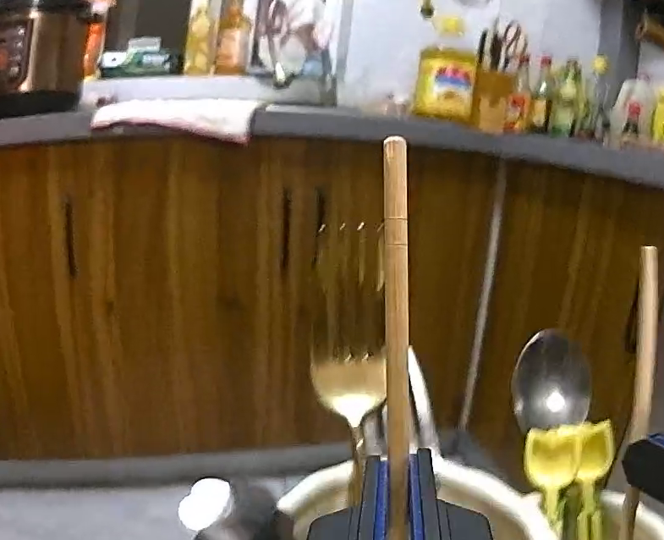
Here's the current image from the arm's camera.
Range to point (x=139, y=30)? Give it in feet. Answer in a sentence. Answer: The camera is separated from point (x=139, y=30) by 4.5 ft.
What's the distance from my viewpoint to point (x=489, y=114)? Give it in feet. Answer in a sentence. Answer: Relative to the camera, point (x=489, y=114) sits at a depth of 4.5 ft.
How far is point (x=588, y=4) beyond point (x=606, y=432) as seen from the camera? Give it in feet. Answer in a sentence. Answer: In this image, point (x=588, y=4) is behind point (x=606, y=432) by roughly 3.5 ft.
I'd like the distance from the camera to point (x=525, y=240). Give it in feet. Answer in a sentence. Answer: Point (x=525, y=240) has a depth from the camera of 3.1 ft.
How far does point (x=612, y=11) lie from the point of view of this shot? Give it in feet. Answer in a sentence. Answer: The distance between the lens and point (x=612, y=11) is 4.1 ft.
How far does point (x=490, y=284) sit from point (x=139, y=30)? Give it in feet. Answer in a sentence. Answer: Point (x=490, y=284) lies at a distance from point (x=139, y=30) of about 4.1 ft.
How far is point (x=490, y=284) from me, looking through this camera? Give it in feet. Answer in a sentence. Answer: Looking through the camera, point (x=490, y=284) is about 3.5 ft away.
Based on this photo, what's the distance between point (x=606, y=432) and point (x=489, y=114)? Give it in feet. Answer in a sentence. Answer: The vector from point (x=606, y=432) to point (x=489, y=114) has a length of 4.3 ft.
